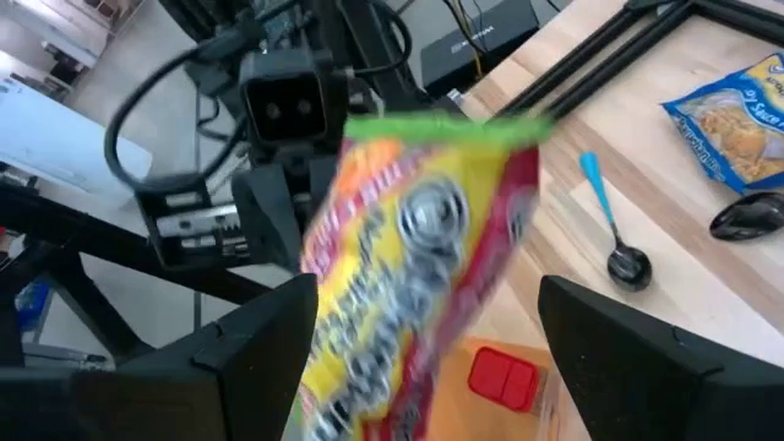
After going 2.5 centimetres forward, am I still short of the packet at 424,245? no
